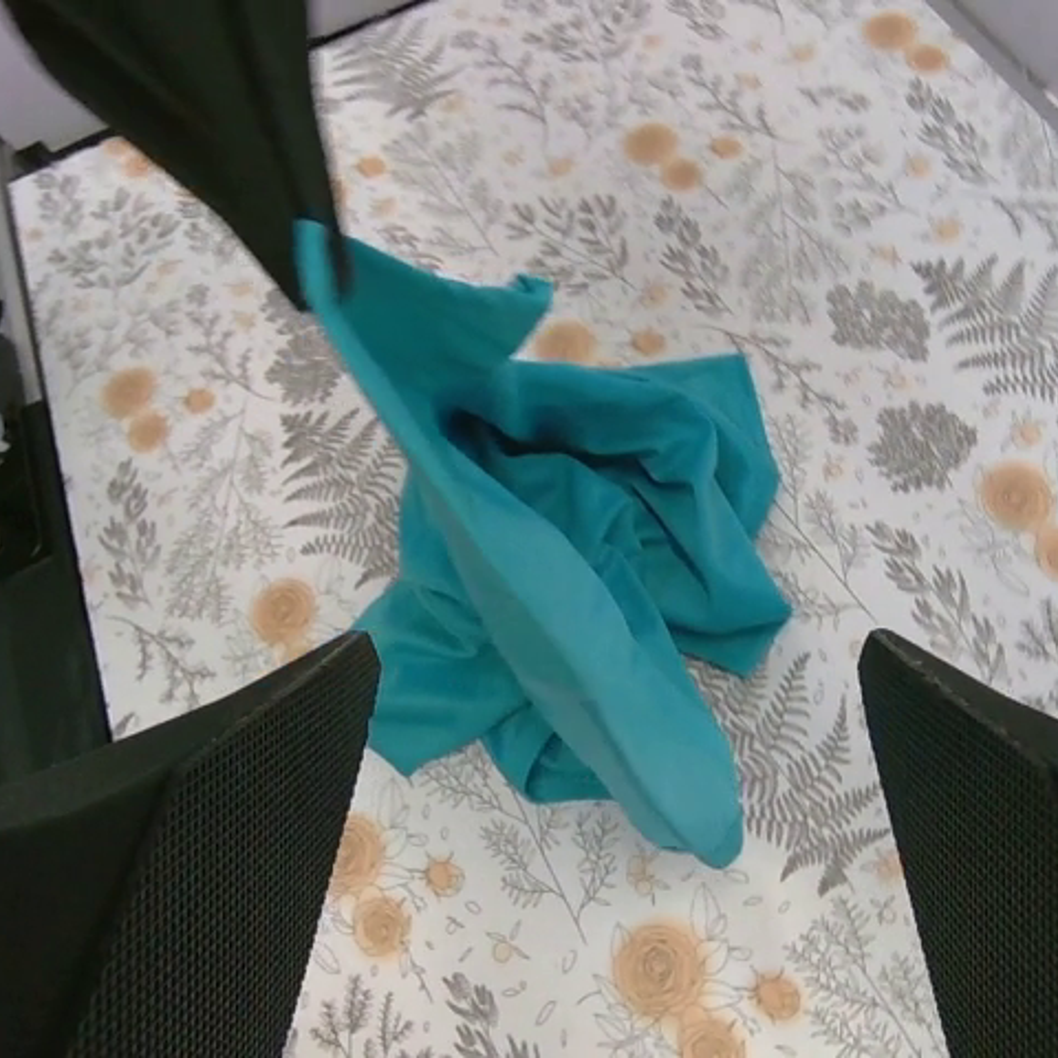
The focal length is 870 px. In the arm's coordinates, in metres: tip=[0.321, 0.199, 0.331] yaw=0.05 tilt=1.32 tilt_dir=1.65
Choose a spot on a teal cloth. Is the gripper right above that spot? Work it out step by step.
Teal cloth: pixel (583, 516)
Spot straight below the gripper: (681, 826)
Offset right in the image ≈ -0.049 m
Offset up in the image ≈ 0.160 m
Image right, in the arm's axes = (cos(yaw), sin(yaw)) = (cos(0.05), sin(0.05)) = (0.999, 0.050)
Image up, in the arm's axes = (-sin(yaw), cos(yaw)) = (-0.050, 0.999)
Move = offset right * image right + offset up * image up = -0.049 * (0.999, 0.050) + 0.160 * (-0.050, 0.999) = (-0.057, 0.157) m
Goal = tip + move = (0.321, 0.199) + (-0.057, 0.157) = (0.264, 0.356) m
Distance to move = sqrt((-0.057)^2 + 0.157^2) = 0.167 m
Lined up (within 0.02 m)? 0.167 >= 0.02, so no
